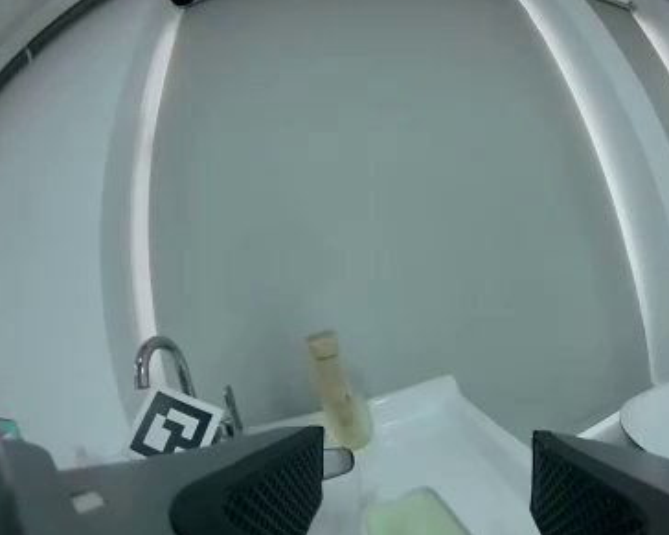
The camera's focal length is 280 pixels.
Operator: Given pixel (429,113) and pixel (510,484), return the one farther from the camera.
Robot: pixel (429,113)
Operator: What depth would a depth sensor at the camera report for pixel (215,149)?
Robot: 86.3 centimetres
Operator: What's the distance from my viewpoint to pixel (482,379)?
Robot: 62.4 centimetres
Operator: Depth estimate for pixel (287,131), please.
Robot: 83.5 centimetres
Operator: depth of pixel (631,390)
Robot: 51.7 centimetres
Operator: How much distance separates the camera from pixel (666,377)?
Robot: 44.8 centimetres
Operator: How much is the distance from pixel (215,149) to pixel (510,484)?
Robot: 104.2 centimetres
